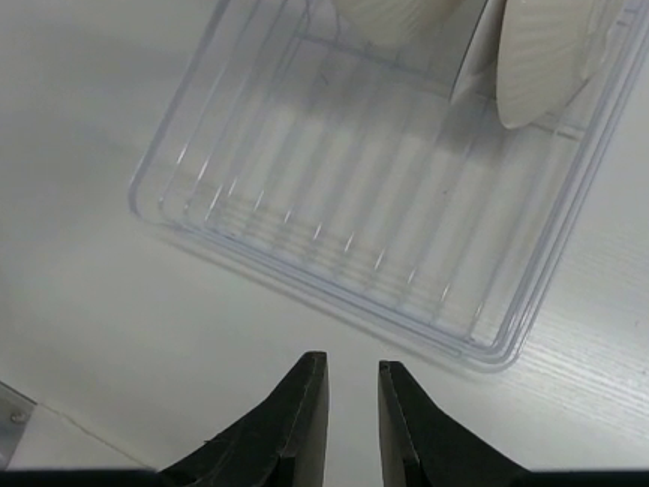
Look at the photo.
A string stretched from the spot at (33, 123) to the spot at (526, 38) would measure 20.2 inches.
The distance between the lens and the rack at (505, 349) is 18.1 inches.
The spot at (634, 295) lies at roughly 17.4 inches from the camera.
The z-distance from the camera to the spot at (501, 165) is 19.4 inches.
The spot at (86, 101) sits 24.5 inches from the camera.
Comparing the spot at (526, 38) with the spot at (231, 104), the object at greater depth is the spot at (231, 104).
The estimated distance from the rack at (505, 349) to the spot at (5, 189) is 20.5 inches.
